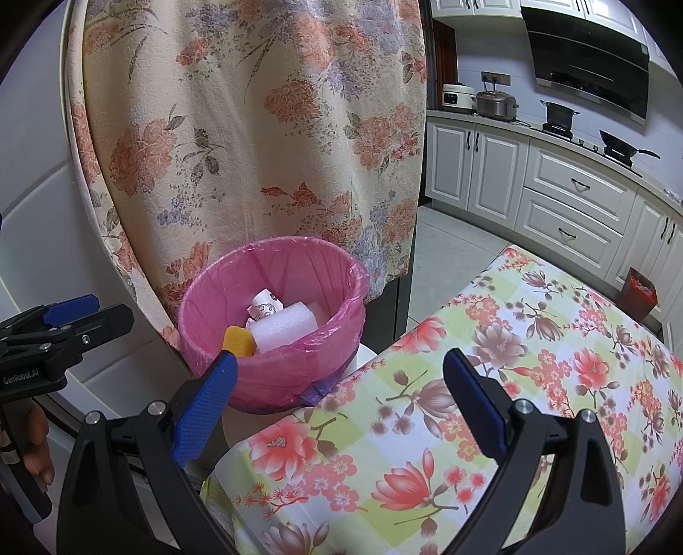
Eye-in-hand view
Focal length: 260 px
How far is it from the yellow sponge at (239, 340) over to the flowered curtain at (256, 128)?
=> Looks like 318 mm.
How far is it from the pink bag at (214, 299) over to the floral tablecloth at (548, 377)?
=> Looks like 484 mm.
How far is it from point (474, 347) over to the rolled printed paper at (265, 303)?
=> Looks like 313 mm.
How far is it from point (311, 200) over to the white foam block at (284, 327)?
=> Looks like 213 mm.
